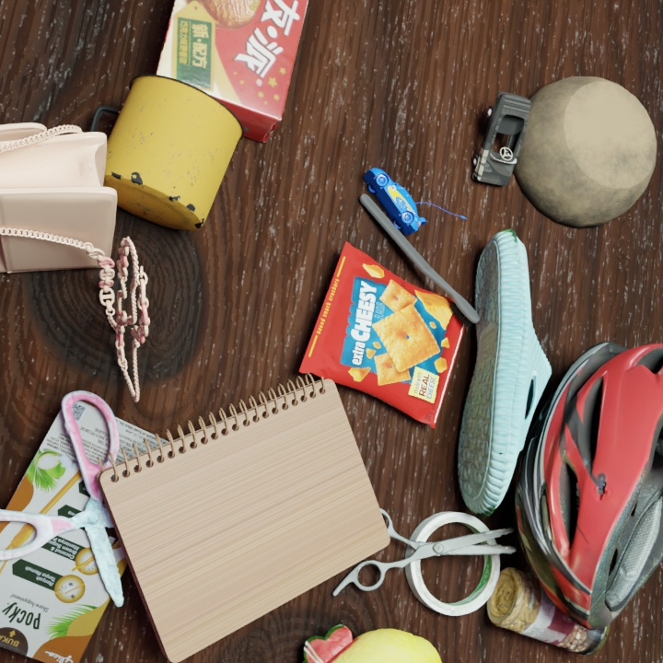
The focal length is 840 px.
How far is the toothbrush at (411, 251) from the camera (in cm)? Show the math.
Edge pixels: (359, 195), (477, 323)
True size across the view ≈ 16.7 cm
Size in the image = √((477 - 359)² + (323 - 195)²) = 174 px
Distance from the camera = focal length × true size / size in the image = 840 × 16.7 / 174 = 80.6 cm
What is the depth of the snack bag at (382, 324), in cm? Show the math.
Edge pixels: (321, 306), (455, 362)
True size across the view ≈ 13.6 cm
Size in the image = √((455 - 321)² + (362 - 306)²) = 145 px
Distance from the camera = focal length × true size / size in the image = 840 × 13.6 / 145 = 78.8 cm
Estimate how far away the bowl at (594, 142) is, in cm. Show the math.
Edge pixels: (584, 76), (584, 227)
True size across the view ≈ 16.0 cm
Size in the image = 227 - 76 = 151 px
Distance from the camera = focal length × true size / size in the image = 840 × 16.0 / 151 = 89.0 cm
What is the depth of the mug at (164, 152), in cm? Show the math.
Edge pixels: (194, 87), (140, 217)
True size across the view ≈ 11.8 cm
Size in the image = √((194 - 140)² + (217 - 87)²) = 141 px
Distance from the camera = focal length × true size / size in the image = 840 × 11.8 / 141 = 70.3 cm
